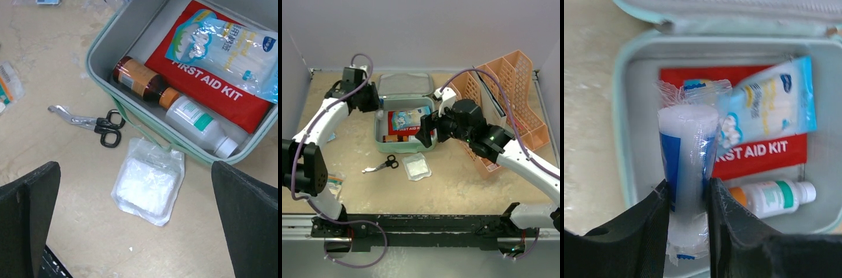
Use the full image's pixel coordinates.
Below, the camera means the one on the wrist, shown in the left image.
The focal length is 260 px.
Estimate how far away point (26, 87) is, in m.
0.480
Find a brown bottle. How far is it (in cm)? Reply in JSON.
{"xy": [140, 78], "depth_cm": 36.9}
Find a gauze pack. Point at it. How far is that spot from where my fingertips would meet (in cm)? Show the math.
Where the fingertips would meet: at (135, 165), depth ≈ 15.0 cm
Gauze pack: at (148, 181), depth ≈ 37.8 cm
Forward = object depth − fingertip depth = 37.8 − 15.0 = 22.8 cm
Right of the fingertips ≈ 1.7 cm
Down from the fingertips ≈ 4.7 cm
Total distance = √(forward² + right² + down²) = √(22.8² + 1.7² + 4.7²) = 23.3 cm
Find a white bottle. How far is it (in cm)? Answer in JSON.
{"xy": [196, 120], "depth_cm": 33.8}
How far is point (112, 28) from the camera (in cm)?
36.9
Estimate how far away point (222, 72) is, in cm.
36.2
